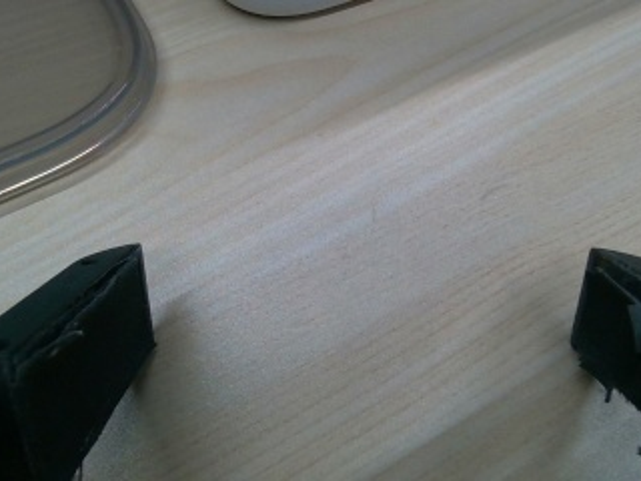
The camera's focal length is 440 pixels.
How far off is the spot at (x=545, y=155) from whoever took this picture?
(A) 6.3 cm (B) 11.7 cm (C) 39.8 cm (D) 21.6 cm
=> B
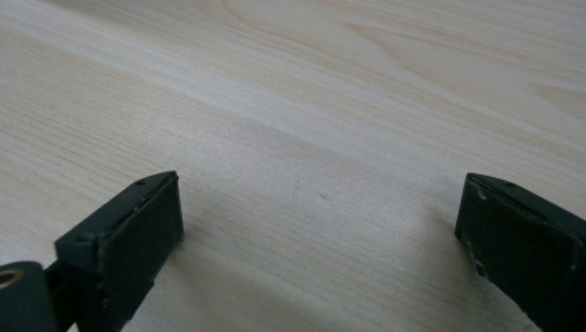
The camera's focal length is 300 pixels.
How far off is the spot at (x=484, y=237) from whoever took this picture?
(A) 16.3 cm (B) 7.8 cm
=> B
